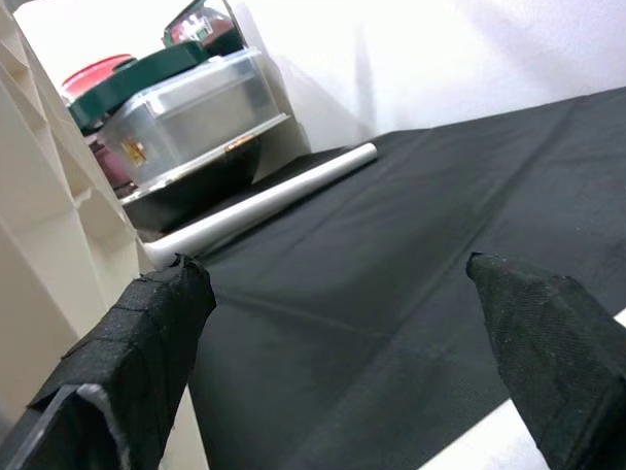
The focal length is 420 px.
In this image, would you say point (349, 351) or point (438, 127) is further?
point (438, 127)

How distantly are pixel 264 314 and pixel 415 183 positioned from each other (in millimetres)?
231

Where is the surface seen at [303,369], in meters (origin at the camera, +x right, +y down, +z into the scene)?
(-0.006, 0.079, 0.248)

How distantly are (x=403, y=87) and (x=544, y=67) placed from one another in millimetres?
221

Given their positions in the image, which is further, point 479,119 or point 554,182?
point 479,119

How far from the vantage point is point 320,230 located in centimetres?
45.7

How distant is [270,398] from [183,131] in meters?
0.584

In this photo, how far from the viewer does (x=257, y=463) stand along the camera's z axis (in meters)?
0.197

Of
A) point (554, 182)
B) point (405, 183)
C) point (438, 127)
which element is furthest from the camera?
point (438, 127)

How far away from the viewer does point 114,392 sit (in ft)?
0.200

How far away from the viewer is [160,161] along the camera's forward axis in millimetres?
760

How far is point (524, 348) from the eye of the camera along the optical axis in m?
0.080

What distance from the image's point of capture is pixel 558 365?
0.226 feet

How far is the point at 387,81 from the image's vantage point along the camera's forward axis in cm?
69.3

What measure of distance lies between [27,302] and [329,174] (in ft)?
1.655

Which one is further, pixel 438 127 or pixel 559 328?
pixel 438 127

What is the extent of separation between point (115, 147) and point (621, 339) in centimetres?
92.5

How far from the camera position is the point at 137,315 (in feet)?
0.229

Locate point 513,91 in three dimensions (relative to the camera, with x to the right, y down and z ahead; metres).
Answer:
(0.259, -0.186, 0.542)

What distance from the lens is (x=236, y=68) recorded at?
0.727 m

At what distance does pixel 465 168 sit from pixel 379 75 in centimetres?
33.1

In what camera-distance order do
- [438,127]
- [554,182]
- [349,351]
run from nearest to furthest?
[349,351]
[554,182]
[438,127]

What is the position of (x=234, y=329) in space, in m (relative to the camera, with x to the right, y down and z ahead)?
(-0.062, 0.074, 0.333)
